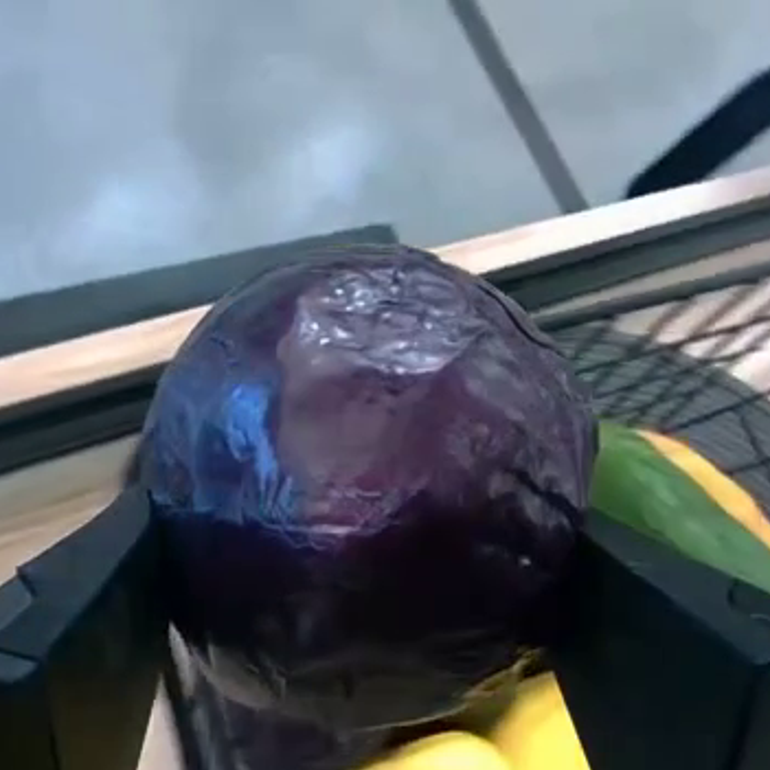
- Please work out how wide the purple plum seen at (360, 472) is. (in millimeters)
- about 56 mm
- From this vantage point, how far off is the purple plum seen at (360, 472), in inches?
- about 3.1 in
